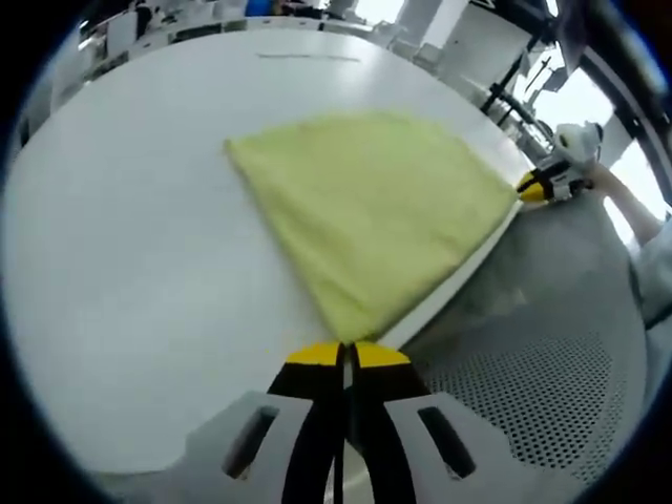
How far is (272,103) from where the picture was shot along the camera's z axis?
0.236 metres

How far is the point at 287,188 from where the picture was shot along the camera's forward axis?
0.165 m

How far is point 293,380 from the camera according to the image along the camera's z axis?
73 mm

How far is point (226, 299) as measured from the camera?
0.397 ft

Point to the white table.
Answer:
[126, 263]

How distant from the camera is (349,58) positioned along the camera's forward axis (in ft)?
1.527

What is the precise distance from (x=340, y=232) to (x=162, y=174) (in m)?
0.175

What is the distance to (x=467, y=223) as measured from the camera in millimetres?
222

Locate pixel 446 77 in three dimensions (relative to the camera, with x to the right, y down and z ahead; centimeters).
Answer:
(222.5, -371.9, 343.6)

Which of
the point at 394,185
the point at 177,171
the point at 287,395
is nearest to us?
the point at 287,395

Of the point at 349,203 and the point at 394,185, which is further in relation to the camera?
the point at 394,185

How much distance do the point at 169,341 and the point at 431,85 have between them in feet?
2.740

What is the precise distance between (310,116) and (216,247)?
0.197 meters

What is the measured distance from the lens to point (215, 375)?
0.319 ft

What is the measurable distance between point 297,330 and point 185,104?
0.324m

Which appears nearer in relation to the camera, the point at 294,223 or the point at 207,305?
the point at 207,305

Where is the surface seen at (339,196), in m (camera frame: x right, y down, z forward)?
(-0.004, -0.041, 0.181)

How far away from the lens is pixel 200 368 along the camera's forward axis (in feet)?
0.314
